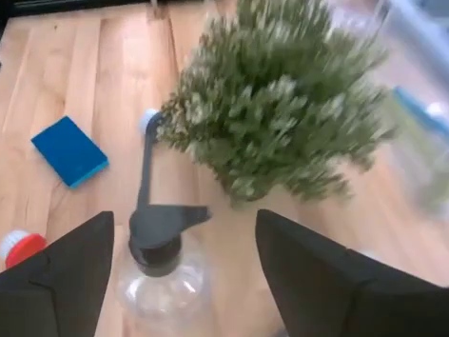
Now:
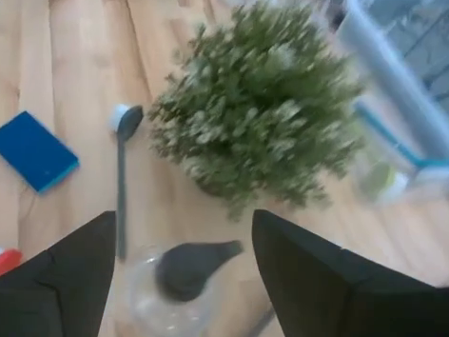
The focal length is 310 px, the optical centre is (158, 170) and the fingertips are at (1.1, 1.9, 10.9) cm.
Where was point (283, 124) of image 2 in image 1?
[283, 103]
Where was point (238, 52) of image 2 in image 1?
[238, 35]
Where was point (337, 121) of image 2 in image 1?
[338, 96]
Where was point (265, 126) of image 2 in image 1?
[261, 104]
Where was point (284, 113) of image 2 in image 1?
[279, 89]
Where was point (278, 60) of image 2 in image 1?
[272, 36]
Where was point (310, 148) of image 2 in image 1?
[317, 131]
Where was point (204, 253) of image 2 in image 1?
[169, 217]
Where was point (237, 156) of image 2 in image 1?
[237, 139]
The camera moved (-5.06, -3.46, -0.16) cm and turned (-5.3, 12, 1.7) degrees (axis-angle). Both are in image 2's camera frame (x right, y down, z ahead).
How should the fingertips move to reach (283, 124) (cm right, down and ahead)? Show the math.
Same point in image 1: (283, 103)
Lens distortion: small
With the camera's turn undone = (283, 103) rotated by (5.3, -12, -1.7) degrees = (212, 74)
Shift in x = 212 − 283 = -71 px
Pixels from centre = 212 − 158 = 54 px
Depth = (focal length × move right − pixels from centre × move ahead) / shift = (310 × (-5.06) − 54 × (-0.16)) / (-71) = (-1568.6 − (-8.64)) / (-71) = -1559.96 / (-71) = 22.0 cm
Right of the camera = (x − centre x) × depth / focal length = (283 − 158) × 22.0 / 310 = 8.9 cm
Down from the camera = (y − centre y) × depth / focal length = (124 − 170) × 22.0 / 310 = -3.3 cm
Offset = (right, down, depth) − fingertips = (8.9, -3.3, 22.0) − (1.1, 1.9, 10.9) = (7.8, -5.2, 11.1) cm
If I closed now, would that point be between the fingertips? no
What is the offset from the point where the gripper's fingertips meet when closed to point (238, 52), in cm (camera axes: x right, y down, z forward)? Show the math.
Same point in image 1: (238, 35)
Lens distortion: small
With the camera's turn undone = (238, 35) rotated by (5.3, -12, -1.7) degrees = (169, 3)
Shift in x = 169 − 238 = -69 px
Pixels from centre = 169 − 158 = 11 px
Depth = (focal length × move right − pixels from centre × move ahead) / shift = (310 × (-5.06) − 11 × (-0.16)) / (-69) = (-1568.6 − (-1.76)) / (-69) = -1566.84 / (-69) = 22.7 cm
Right of the camera = (x − centre x) × depth / focal length = (238 − 158) × 22.7 / 310 = 5.9 cm
Down from the camera = (y − centre y) × depth / focal length = (52 − 170) × 22.7 / 310 = -8.6 cm
Offset = (right, down, depth) − fingertips = (5.9, -8.6, 22.7) − (1.1, 1.9, 10.9) = (4.8, -10.5, 11.8) cm
If I closed now, would that point be between the fingertips? no
